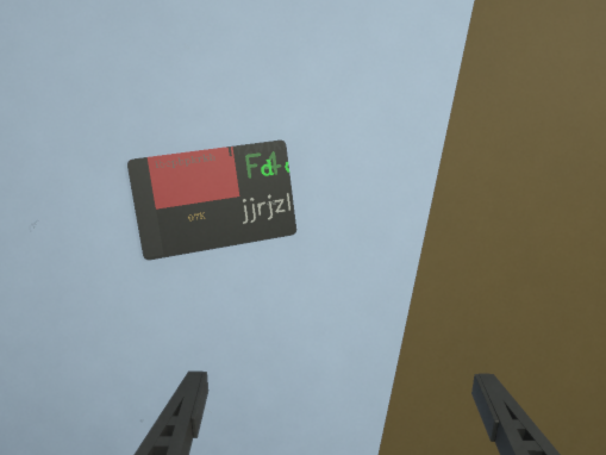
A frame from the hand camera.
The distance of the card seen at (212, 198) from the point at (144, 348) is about nine centimetres.
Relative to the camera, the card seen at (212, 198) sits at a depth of thirty-one centimetres.
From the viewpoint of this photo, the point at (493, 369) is thirty-eight centimetres away.
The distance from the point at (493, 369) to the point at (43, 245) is twenty-nine centimetres.
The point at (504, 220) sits thirty-seven centimetres from the camera.
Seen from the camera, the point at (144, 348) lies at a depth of thirty-one centimetres.
